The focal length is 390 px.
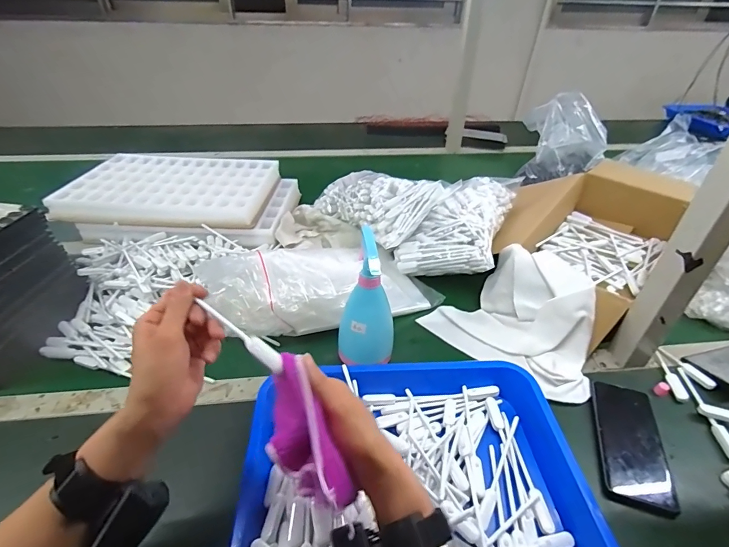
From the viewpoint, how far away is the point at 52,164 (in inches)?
45.48

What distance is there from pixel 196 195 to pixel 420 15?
170.4 centimetres

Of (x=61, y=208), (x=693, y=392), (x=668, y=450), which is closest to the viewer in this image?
(x=668, y=450)

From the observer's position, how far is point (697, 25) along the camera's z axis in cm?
201.4

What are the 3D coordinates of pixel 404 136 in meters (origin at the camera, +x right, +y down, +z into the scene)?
(0.143, -0.486, 1.376)

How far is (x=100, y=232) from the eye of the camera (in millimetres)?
788

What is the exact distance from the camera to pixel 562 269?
2.041ft

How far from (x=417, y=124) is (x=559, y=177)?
0.665 meters

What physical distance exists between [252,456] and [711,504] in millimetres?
520

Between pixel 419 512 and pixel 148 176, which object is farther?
pixel 148 176

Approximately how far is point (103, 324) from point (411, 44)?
1992mm

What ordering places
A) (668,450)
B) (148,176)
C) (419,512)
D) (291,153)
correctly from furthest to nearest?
(291,153)
(148,176)
(668,450)
(419,512)

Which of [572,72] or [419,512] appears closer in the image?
[419,512]

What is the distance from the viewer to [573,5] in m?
1.958

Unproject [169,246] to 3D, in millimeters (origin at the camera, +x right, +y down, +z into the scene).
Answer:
(-384, -54, 765)

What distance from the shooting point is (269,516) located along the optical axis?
0.401 m

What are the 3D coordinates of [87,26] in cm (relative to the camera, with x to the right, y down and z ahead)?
(-128.2, -114.3, 179.4)

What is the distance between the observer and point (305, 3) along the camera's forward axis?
72.88 inches

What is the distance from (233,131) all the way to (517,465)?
1373 millimetres

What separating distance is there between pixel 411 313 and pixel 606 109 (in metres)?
2.285

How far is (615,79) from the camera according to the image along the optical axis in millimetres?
2146

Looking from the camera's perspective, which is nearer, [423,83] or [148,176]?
[148,176]

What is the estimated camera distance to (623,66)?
2113 millimetres
